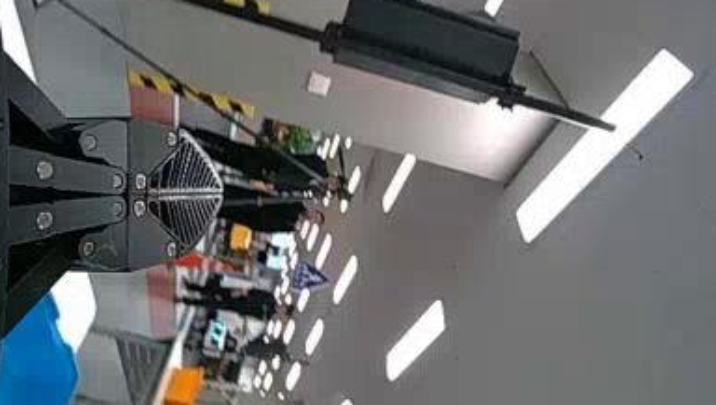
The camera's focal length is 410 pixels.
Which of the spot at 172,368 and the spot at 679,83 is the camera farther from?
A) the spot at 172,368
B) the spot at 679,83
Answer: A
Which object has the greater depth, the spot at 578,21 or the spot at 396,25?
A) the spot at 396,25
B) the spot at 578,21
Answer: B
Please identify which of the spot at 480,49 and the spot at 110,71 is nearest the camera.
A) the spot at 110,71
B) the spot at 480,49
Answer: B
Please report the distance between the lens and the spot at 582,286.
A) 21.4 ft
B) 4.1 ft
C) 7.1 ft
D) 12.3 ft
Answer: C
